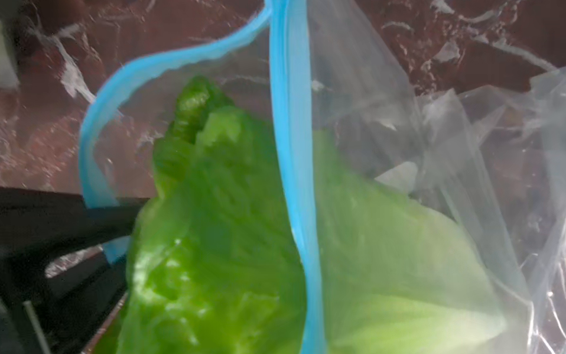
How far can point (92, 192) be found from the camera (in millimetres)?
170

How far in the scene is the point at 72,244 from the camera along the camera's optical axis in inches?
5.95

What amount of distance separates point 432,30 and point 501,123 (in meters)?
0.062

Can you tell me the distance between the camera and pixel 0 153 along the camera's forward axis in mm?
378

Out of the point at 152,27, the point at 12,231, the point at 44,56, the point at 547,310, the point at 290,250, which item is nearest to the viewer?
the point at 290,250

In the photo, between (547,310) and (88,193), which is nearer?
(88,193)

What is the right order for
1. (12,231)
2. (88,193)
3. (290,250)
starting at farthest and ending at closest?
(88,193), (12,231), (290,250)

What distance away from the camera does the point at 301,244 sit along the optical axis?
105mm

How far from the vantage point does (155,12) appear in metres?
0.298

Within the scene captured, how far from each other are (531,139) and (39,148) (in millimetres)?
368

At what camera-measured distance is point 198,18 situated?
0.284m

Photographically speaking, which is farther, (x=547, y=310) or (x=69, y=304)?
(x=547, y=310)

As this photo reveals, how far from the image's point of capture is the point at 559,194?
0.199 meters

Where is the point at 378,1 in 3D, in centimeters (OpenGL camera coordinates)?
(5.7, 9.5, -23.3)

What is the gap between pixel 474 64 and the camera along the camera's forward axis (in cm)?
21.3

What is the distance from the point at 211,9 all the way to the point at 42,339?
209 millimetres

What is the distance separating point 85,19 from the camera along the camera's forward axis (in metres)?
0.326

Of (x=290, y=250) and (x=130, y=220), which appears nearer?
(x=290, y=250)

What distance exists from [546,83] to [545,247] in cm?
8.2

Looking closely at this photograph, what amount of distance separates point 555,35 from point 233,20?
7.54 inches

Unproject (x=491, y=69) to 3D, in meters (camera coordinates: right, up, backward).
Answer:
(0.114, 0.055, -0.209)

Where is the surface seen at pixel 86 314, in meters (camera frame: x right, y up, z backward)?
(-0.080, -0.054, -0.173)

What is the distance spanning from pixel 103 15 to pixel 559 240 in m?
0.338
